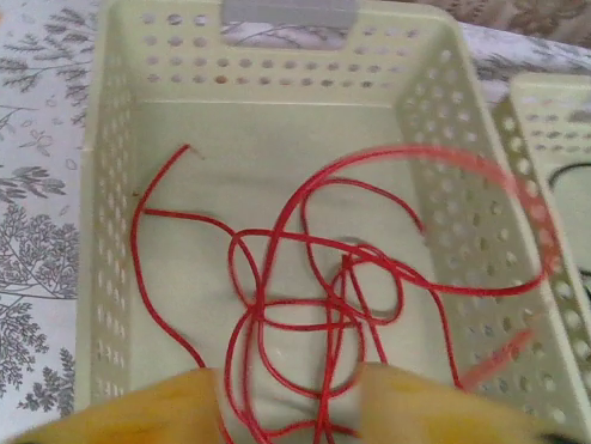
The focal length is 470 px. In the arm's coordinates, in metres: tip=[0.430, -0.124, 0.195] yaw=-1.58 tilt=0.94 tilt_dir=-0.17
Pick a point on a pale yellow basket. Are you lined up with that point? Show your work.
Pale yellow basket: at (267, 115)
Where the gripper would land, going straight down: (221, 431)
Gap right in the picture ≈ 0.021 m
Gap up in the picture ≈ 0.202 m
Picture right, in the arm's axes = (cos(yaw), sin(yaw)) = (cos(-1.58), sin(-1.58)) = (-0.009, -1.000)
Picture up, in the arm's axes = (-sin(yaw), cos(yaw)) = (1.000, -0.009)
Move = gap right × picture right + gap up × picture up = 0.021 × (-0.009, -1.000) + 0.202 × (1.000, -0.009) = (0.202, -0.023) m
Goal = tip + move = (0.430, -0.124) + (0.202, -0.023) = (0.632, -0.147) m
Distance to move = √(0.202² + (-0.023)²) = 0.203 m
Lined up (within 0.02 m)? 0.203 ≥ 0.02, so no
